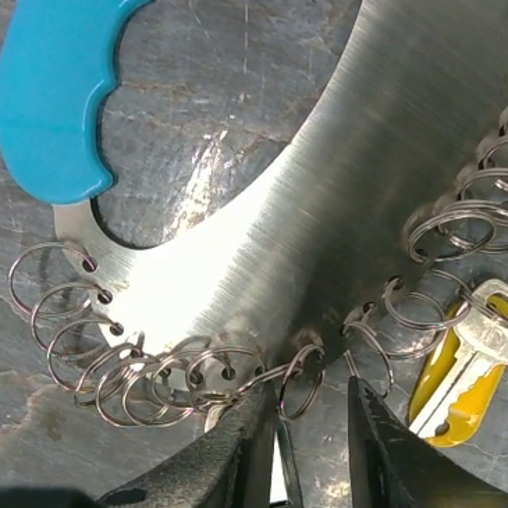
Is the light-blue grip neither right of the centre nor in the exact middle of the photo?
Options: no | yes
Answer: yes
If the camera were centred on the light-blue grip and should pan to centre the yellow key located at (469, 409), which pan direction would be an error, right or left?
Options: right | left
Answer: left
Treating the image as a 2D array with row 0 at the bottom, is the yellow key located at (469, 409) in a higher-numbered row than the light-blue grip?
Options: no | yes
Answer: no
